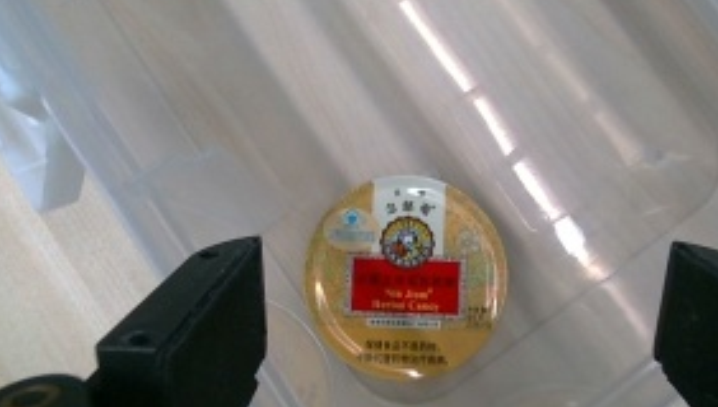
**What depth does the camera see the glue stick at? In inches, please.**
Not found.

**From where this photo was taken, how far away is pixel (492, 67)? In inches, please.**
8.9 inches.

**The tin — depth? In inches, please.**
7.4 inches.

